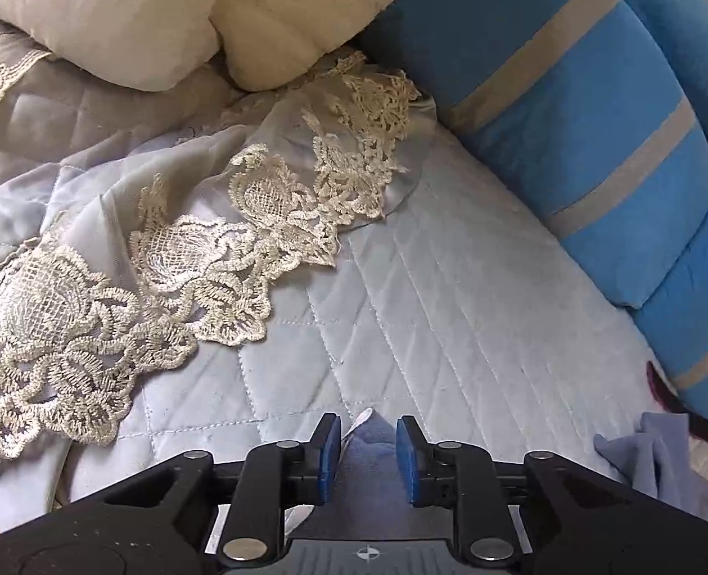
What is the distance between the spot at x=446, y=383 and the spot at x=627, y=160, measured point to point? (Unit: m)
About 0.436m
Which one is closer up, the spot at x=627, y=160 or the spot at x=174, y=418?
The spot at x=174, y=418
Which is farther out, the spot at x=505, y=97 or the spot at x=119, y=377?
The spot at x=505, y=97
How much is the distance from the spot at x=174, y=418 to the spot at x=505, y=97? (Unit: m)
About 0.474m
